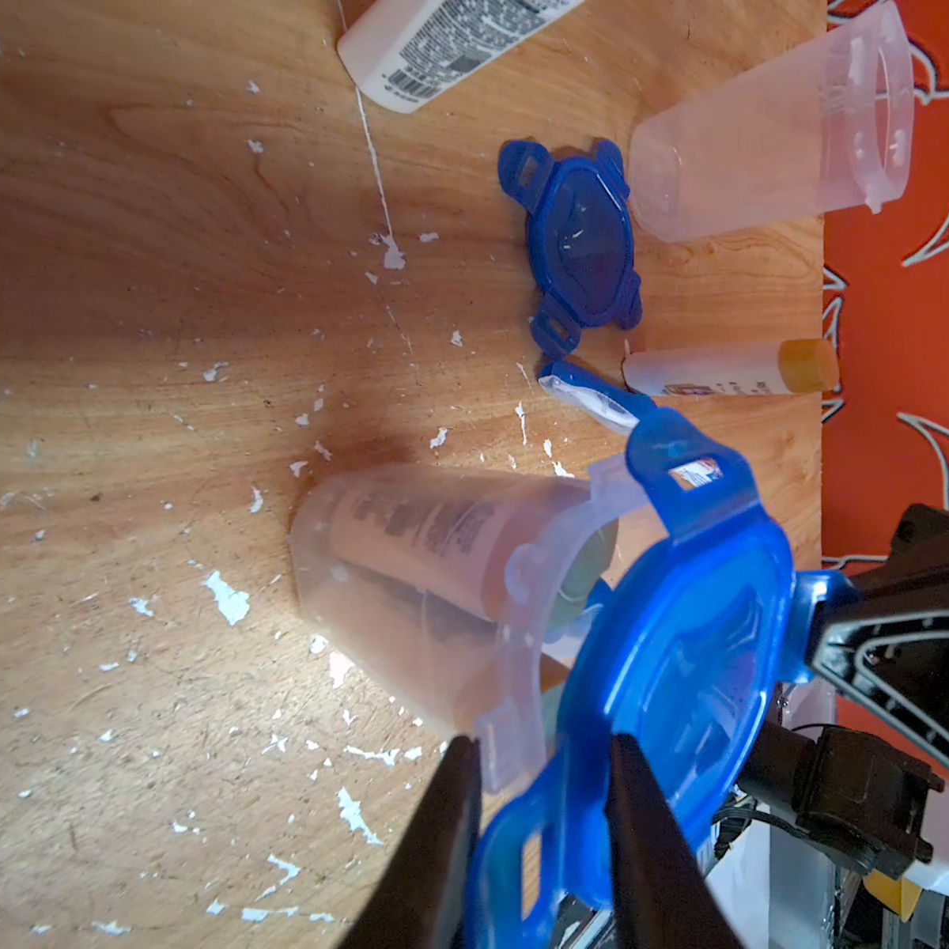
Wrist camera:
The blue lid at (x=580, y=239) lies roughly 26 cm from the fingertips.
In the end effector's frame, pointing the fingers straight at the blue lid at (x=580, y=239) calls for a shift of 2 cm to the right and 6 cm up.
